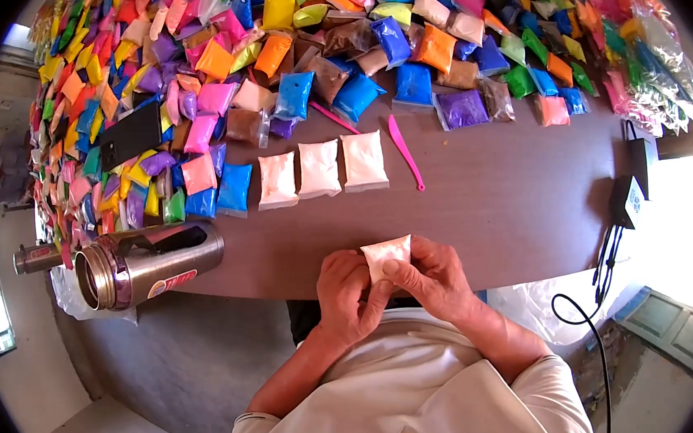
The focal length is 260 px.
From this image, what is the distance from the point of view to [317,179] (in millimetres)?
314

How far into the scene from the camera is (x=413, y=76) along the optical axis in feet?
0.97

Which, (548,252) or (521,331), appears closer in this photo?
(521,331)

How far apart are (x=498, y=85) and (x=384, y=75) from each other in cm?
16.5

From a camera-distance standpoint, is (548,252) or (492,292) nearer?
(548,252)

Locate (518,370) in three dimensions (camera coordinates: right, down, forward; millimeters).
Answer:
(258, 228, 263)

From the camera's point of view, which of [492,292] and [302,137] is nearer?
[302,137]

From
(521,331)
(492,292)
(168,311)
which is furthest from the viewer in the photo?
(168,311)

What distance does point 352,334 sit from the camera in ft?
0.90

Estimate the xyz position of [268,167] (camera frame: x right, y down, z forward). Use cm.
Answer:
(-10.3, -6.5, 32.3)

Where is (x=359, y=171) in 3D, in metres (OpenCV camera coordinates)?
(0.016, -0.055, 0.310)

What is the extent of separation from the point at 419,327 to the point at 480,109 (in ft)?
1.07

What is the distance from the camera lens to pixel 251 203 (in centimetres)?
33.2

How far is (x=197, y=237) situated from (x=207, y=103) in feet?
0.64

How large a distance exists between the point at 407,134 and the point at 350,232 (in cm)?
14.9

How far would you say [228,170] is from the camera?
1.067 feet

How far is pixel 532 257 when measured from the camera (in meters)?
0.30

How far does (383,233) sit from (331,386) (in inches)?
8.59

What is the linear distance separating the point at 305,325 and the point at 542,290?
23.47 inches

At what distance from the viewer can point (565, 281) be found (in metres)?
0.50

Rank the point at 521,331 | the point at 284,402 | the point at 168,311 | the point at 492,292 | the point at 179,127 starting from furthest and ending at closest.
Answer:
the point at 168,311 > the point at 492,292 > the point at 179,127 > the point at 284,402 > the point at 521,331

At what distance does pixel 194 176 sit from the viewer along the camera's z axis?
1.022 feet

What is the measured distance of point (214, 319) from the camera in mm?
1101
